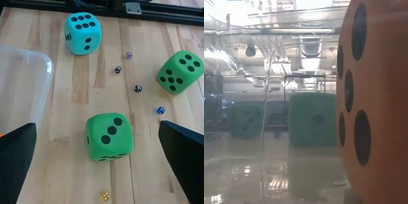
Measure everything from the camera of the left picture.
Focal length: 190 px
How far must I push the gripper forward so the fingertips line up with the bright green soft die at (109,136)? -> 195mm
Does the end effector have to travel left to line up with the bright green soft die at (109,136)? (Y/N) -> N
